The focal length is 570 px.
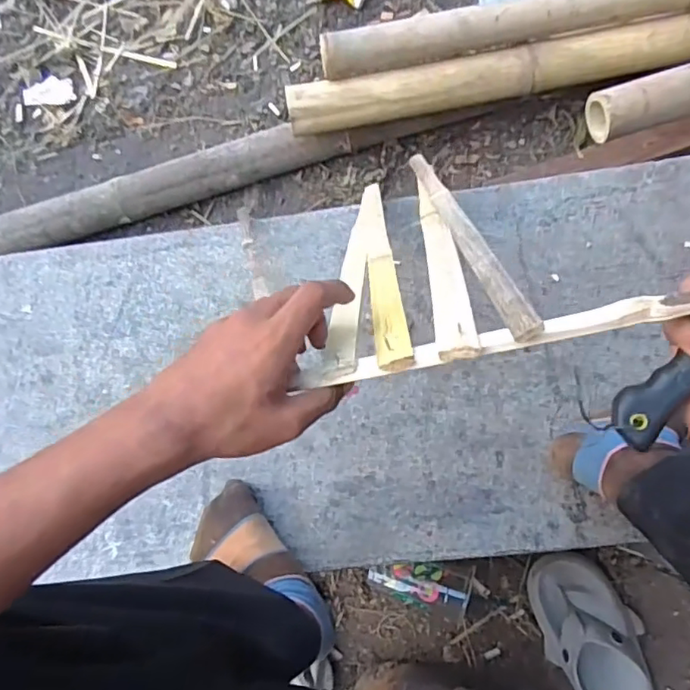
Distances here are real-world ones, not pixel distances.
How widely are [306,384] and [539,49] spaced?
80.6cm

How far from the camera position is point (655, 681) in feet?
2.590

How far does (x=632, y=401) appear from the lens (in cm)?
32.2

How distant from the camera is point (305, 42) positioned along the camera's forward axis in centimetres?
115.2

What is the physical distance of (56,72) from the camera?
1225 millimetres

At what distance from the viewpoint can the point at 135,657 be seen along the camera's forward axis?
1.138 ft

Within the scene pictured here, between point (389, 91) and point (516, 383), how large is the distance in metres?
0.516

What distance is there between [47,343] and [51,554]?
550 millimetres

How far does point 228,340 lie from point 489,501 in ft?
1.359

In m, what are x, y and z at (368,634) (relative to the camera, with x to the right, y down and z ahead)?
(0.037, 0.454, 0.856)

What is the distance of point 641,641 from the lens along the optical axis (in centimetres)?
78.3

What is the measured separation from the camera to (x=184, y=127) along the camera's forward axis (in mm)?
1152

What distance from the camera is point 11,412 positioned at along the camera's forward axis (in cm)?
74.7

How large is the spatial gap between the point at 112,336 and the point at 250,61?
0.689 meters

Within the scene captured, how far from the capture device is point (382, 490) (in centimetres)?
64.9

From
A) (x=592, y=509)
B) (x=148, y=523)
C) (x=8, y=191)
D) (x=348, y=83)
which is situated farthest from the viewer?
(x=8, y=191)

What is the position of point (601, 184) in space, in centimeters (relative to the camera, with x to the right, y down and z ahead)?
(31.8, -19.7, 70.7)

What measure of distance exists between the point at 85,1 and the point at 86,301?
82.1 cm

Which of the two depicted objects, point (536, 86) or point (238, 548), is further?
point (536, 86)

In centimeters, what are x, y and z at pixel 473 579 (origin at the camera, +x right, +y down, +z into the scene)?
(20.2, 36.7, 85.2)

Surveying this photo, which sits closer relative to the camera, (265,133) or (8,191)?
(265,133)

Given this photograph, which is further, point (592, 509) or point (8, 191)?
point (8, 191)

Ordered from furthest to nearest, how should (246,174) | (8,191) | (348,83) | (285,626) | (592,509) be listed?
(8,191) > (246,174) > (348,83) > (592,509) > (285,626)
